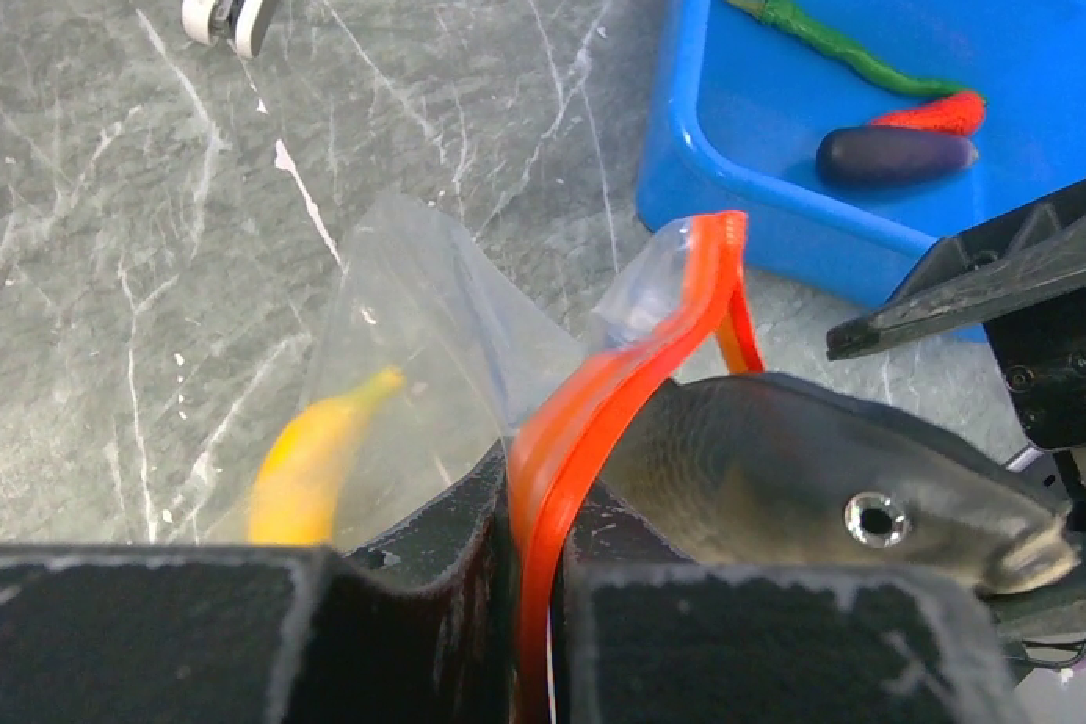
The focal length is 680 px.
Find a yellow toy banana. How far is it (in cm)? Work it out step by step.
Pixel: (314, 450)
Edge pixels: (280, 435), (349, 468)
Size in pixels = sqrt((349 - 280)^2 + (468 - 435)^2) = 76 px
Real size ≈ 4.1 cm
Depth = focal length * real size / size in pixels = 680 * 4.1 / 76 = 36.7 cm
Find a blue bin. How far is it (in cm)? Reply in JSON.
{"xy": [1016, 33], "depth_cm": 57.2}
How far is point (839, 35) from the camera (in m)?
0.582
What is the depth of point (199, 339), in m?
0.368
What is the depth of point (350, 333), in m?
0.395
